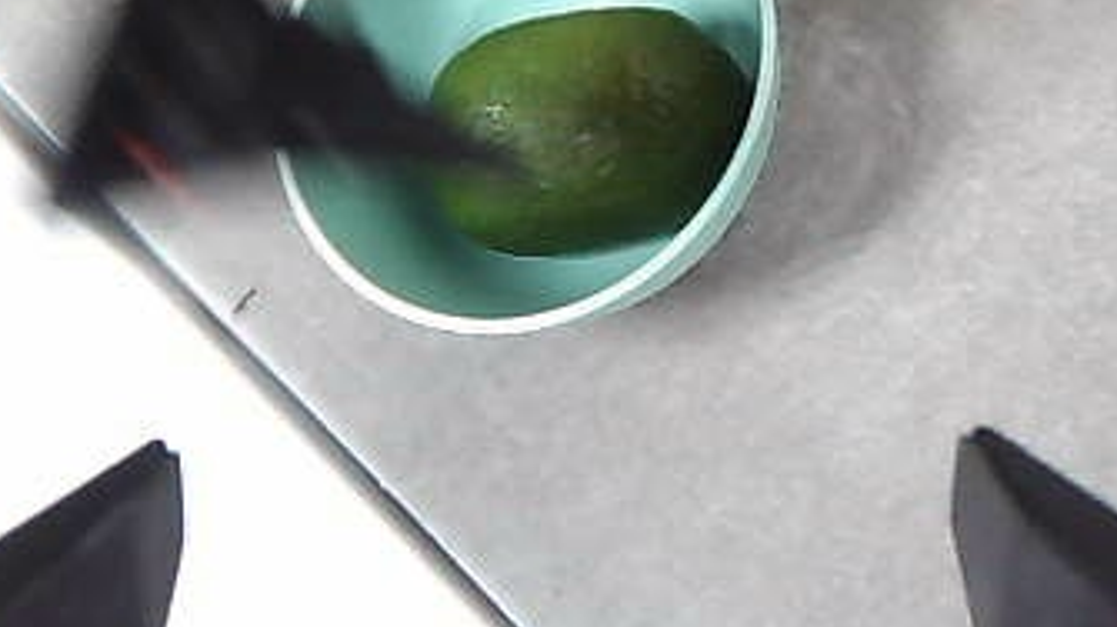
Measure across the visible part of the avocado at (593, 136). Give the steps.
Real size ≈ 5.2 cm
Endpoints: (573, 15), (611, 246)
Size in pixels = √((611 - 573)² + (246 - 15)²) = 234 px
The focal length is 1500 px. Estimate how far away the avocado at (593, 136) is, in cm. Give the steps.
Distance = focal length × real size / size in pixels = 1500 × 5.2 / 234 = 33.3 cm
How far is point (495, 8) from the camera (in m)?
0.380
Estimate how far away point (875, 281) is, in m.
0.340
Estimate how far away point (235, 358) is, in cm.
39.8
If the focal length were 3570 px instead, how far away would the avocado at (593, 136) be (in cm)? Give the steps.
Distance = focal length × real size / size in pixels = 3570 × 5.2 / 234 = 79.3 cm
